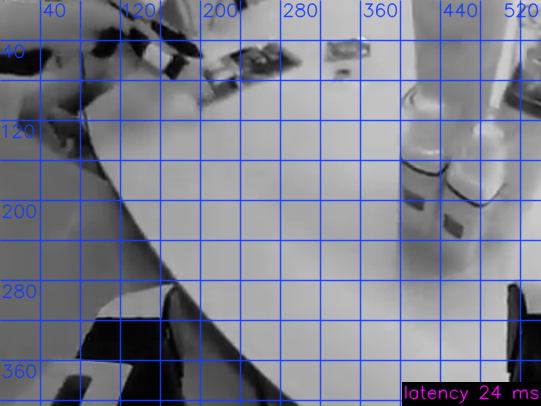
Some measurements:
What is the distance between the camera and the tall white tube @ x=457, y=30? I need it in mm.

The z-distance from the camera to the tall white tube @ x=457, y=30 is 135 mm.

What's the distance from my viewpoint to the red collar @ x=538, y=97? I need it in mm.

From the lens, the red collar @ x=538, y=97 is about 118 mm away.

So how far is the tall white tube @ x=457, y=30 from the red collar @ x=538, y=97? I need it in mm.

The estimated distance from the red collar @ x=538, y=97 to the tall white tube @ x=457, y=30 is 55 mm.

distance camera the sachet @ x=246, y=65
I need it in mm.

The depth of the sachet @ x=246, y=65 is 469 mm.

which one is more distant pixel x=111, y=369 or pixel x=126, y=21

Of pixel x=111, y=369 and pixel x=126, y=21, the one sitting further away is pixel x=126, y=21.

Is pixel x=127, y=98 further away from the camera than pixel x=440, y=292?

yes

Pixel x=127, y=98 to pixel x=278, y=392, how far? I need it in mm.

Pixel x=127, y=98 and pixel x=278, y=392 are 496 mm apart.

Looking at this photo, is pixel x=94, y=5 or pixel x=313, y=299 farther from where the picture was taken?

Of pixel x=94, y=5 and pixel x=313, y=299, the one farther from the camera is pixel x=94, y=5.

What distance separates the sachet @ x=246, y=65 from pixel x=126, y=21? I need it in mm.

The 3D distance between the sachet @ x=246, y=65 and pixel x=126, y=21 comes to 197 mm.

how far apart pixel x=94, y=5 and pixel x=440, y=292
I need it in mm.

The distance separating pixel x=94, y=5 and pixel x=440, y=292 is roughly 458 mm.

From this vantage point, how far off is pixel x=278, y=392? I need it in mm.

From the viewpoint of this photo, pixel x=278, y=392 is 205 mm away.

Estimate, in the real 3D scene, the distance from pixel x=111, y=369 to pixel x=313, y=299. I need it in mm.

Pixel x=111, y=369 and pixel x=313, y=299 sit about 176 mm from each other.

